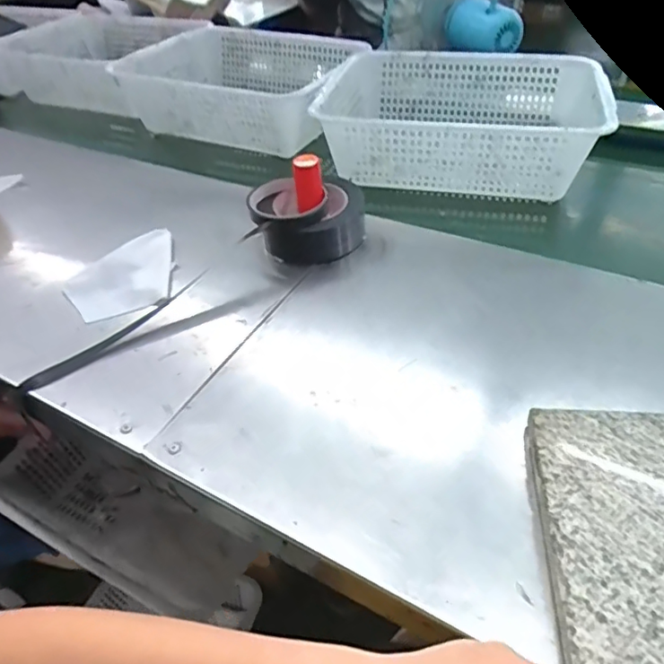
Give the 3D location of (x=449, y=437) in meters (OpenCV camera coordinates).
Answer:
(0.095, 0.085, 0.437)

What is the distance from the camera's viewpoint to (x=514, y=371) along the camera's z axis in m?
0.489

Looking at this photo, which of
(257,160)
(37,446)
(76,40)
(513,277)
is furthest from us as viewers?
(76,40)

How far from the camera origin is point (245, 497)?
1.380 ft

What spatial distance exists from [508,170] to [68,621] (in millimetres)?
690

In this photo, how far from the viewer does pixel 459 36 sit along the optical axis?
43.02 inches

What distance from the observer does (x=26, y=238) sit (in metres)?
0.896

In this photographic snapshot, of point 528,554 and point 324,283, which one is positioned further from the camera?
point 324,283

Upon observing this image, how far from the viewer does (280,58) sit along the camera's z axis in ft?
3.600

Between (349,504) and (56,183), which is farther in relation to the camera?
(56,183)

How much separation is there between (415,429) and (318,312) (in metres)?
0.165

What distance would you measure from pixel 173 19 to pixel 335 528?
1174mm

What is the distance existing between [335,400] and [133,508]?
1.687ft

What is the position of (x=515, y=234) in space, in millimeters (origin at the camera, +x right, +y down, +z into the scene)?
(253, -134, 745)

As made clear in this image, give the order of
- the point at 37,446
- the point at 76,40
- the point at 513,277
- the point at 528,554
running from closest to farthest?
1. the point at 528,554
2. the point at 513,277
3. the point at 37,446
4. the point at 76,40

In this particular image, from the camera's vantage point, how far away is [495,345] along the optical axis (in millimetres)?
509

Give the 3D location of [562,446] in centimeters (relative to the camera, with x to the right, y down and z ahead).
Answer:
(17.1, 8.5, 40.3)

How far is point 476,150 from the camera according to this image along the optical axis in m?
0.711

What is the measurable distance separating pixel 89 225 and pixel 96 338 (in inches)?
18.47

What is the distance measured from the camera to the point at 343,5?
1.555 m

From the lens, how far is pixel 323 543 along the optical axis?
0.389 metres

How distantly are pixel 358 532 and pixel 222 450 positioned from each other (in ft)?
0.438

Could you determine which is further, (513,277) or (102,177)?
(102,177)
